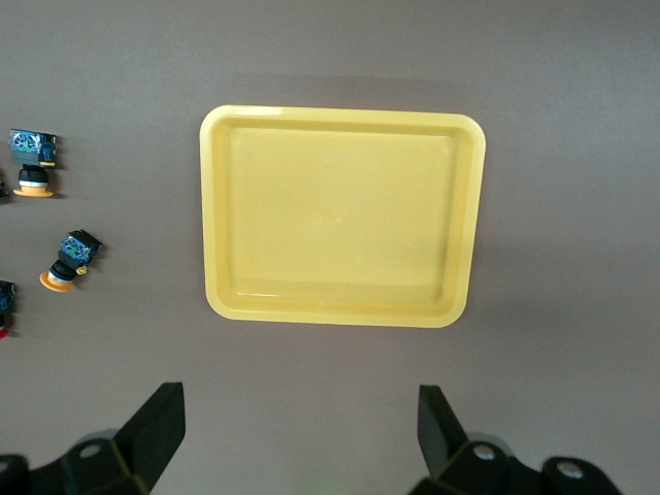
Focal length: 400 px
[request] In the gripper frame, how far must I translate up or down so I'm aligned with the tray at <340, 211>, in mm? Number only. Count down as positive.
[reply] -66
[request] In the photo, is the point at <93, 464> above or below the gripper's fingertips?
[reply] below
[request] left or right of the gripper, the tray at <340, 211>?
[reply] right
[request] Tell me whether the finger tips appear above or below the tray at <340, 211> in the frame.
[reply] below
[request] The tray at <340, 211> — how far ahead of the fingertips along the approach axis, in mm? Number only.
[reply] 356
